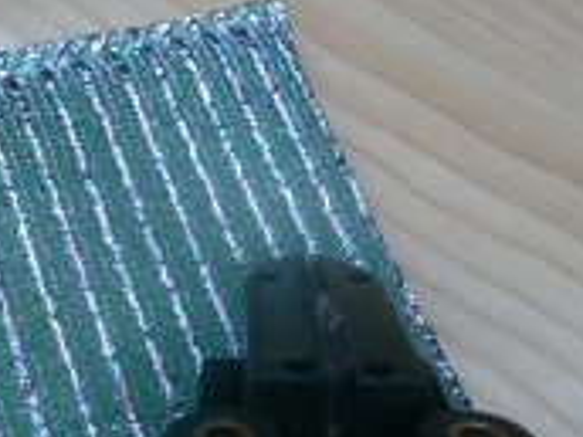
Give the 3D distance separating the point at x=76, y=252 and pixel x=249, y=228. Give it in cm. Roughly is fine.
3cm

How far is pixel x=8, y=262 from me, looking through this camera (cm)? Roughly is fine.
13cm

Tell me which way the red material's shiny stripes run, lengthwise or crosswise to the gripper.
The material is green, not red; its stripes run roughly lengthwise.

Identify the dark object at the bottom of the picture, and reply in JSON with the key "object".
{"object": "robot or hand-held gripper"}

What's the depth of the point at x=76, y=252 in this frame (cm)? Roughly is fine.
12cm

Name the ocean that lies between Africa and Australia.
The Indian Ocean

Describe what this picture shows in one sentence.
A dark gripper is over a green piece of material with shiny silvery stripes and a glittery edge, lying on a pale wood-grain surface.

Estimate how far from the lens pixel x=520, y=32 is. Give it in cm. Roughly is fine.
18cm

